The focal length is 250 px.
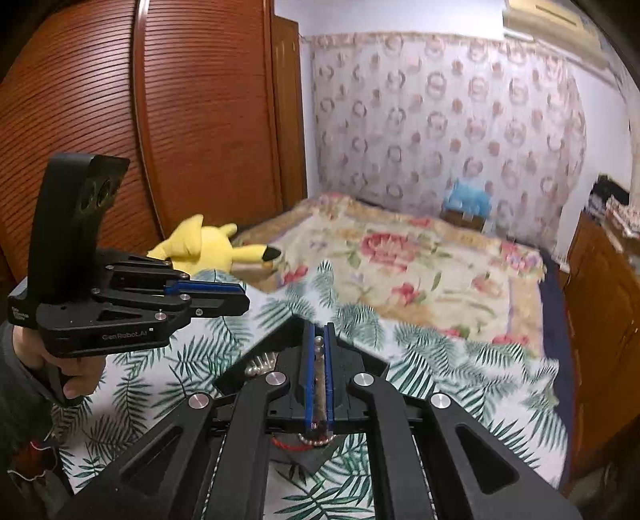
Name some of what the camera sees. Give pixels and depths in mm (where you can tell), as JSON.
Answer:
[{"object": "wooden wardrobe", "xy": [140, 120], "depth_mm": 593}, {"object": "box", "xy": [260, 373]}]

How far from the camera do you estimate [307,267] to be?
36.78 inches

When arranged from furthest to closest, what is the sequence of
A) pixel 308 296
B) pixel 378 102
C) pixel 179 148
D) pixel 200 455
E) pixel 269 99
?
pixel 378 102 → pixel 269 99 → pixel 179 148 → pixel 308 296 → pixel 200 455

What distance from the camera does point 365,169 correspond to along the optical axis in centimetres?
196.6

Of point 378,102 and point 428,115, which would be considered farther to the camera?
point 378,102

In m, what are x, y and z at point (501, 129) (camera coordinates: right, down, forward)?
(1.286, -0.992, 1.161)

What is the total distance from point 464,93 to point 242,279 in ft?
6.102

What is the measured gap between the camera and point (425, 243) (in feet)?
3.491

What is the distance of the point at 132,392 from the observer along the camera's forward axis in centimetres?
24.1

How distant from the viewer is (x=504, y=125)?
1131mm

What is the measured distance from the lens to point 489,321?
0.649m

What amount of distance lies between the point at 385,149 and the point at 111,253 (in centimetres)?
201.6

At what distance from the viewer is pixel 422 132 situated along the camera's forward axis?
1.537m

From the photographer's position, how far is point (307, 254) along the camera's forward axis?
1013 millimetres

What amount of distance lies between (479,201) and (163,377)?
1968 millimetres

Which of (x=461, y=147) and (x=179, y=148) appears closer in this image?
(x=179, y=148)

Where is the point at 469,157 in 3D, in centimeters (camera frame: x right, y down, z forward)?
(111.3, -82.9, 143.1)

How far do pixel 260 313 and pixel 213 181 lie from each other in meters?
0.862
